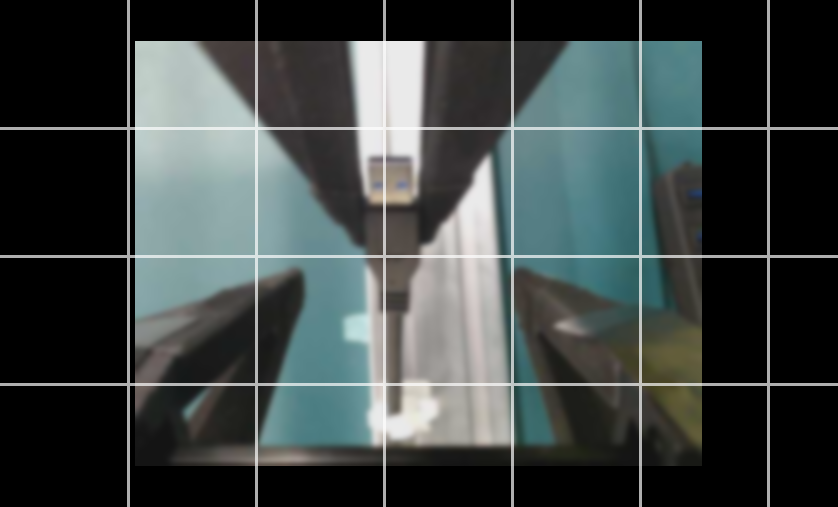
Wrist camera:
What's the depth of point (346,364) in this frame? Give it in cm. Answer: 27.4 cm
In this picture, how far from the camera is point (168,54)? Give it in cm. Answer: 29.9 cm
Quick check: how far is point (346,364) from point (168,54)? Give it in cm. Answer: 18.5 cm
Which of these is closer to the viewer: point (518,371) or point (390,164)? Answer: Point (390,164)
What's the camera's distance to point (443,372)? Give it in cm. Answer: 24.9 cm
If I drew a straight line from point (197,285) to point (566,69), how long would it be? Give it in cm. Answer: 22.0 cm
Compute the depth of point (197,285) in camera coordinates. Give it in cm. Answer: 27.8 cm
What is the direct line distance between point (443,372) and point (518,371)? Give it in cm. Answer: 4.7 cm
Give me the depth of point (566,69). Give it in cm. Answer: 30.7 cm
